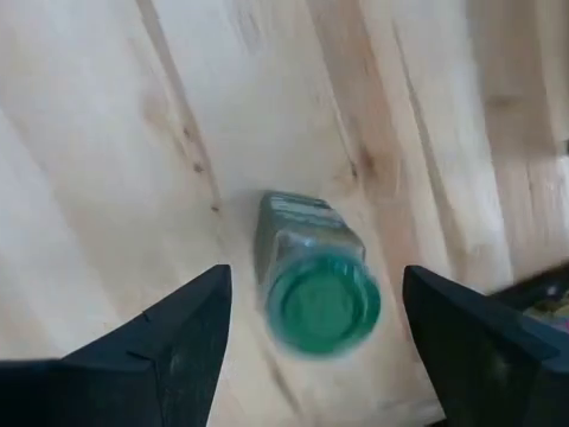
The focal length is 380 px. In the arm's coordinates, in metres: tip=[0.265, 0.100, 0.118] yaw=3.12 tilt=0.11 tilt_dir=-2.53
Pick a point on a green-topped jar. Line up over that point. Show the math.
Green-topped jar: pixel (319, 291)
Going straight down, the gripper lands at: (281, 182)
Offset right in the picture: about 0.004 m
Offset up in the picture: about -0.017 m
Picture right, in the arm's axes = (cos(yaw), sin(yaw)) = (cos(3.12), sin(3.12)) = (-1.000, 0.022)
Picture up, in the arm's axes = (-sin(yaw), cos(yaw)) = (-0.022, -1.000)
Move = offset right * picture right + offset up * picture up = 0.004 * (-1.000, 0.022) + (-0.017) * (-0.022, -1.000) = (-0.004, 0.017) m
Goal = tip + move = (0.265, 0.100) + (-0.004, 0.017) = (0.261, 0.117) m
Length of the move = sqrt((-0.004)^2 + 0.017^2) = 0.017 m
Lined up before the move (within 0.02 m)? 0.017 < 0.02, so yes
